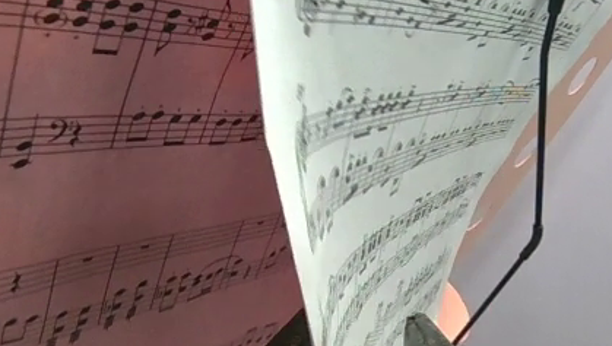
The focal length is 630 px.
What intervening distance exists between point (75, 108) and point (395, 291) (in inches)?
4.18

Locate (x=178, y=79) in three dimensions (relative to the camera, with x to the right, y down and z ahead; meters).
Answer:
(-0.022, -0.016, 0.118)

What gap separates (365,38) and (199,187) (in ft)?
0.157

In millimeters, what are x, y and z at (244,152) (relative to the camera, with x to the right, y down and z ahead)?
(-13, -4, 147)

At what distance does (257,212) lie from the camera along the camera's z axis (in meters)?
0.167

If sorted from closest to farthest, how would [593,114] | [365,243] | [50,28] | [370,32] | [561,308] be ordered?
[50,28], [370,32], [365,243], [593,114], [561,308]

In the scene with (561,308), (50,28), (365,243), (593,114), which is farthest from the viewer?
(561,308)

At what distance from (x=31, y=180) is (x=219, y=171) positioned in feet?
0.143

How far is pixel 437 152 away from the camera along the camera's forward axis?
0.604 ft

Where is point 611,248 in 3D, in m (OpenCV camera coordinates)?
(0.241, 0.059, 0.472)

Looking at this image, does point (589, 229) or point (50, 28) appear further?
point (589, 229)

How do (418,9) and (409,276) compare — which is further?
(409,276)

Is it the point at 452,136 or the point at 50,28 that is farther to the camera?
the point at 452,136

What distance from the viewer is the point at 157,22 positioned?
0.107 metres

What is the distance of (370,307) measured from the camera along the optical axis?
15.8 centimetres

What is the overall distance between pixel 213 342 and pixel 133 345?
0.035 metres

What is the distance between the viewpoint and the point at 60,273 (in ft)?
0.413

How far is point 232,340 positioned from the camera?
19.6 cm

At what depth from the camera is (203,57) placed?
0.391ft

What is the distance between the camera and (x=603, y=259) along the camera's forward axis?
18.72 inches

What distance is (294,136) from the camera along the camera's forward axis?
4.25 inches

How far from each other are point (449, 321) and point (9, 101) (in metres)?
0.290

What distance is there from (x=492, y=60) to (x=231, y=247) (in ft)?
0.313
